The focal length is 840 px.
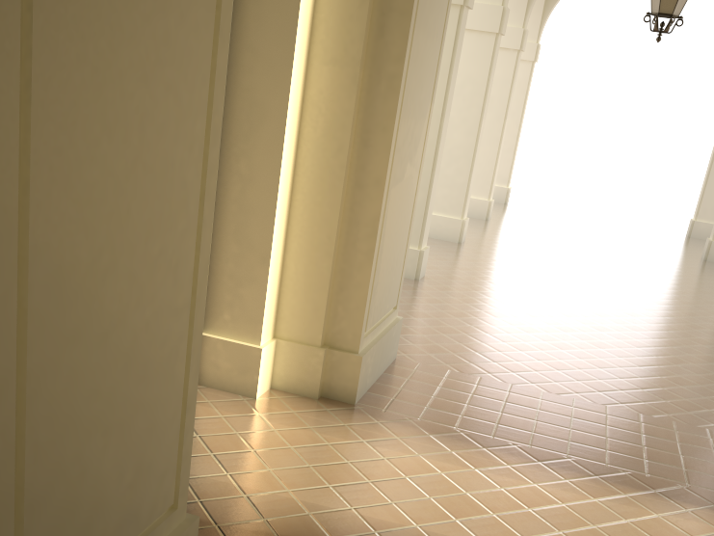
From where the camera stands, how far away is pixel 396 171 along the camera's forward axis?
686 centimetres

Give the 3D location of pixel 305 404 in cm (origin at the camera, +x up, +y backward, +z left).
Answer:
(-110, -673, 41)

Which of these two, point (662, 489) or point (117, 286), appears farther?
point (662, 489)

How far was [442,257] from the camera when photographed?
14.0 metres

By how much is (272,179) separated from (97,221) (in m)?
3.68

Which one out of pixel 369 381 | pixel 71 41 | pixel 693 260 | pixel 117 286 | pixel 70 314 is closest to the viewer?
pixel 71 41

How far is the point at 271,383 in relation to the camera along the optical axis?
696 cm

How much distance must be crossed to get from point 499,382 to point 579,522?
271 cm

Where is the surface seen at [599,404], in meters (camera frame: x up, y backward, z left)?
(-1.27, -7.84, -2.27)

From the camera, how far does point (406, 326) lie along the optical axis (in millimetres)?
9508

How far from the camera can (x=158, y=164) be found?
10.1 feet

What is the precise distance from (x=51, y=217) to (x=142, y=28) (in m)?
0.72

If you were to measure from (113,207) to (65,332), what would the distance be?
0.45 meters

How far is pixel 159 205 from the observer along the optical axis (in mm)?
3137

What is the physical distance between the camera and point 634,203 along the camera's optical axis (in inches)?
1127

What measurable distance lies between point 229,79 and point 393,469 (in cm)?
306

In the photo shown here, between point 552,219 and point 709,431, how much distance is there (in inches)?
551

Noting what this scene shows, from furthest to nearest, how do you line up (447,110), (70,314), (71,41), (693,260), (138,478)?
(693,260), (447,110), (138,478), (70,314), (71,41)

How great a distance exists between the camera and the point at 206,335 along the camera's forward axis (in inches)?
264

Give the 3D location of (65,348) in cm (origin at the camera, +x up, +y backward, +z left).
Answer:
(-26, -268, 94)

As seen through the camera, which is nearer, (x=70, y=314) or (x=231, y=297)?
(x=70, y=314)

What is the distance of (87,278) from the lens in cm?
274

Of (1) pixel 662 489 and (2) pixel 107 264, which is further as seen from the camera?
(1) pixel 662 489
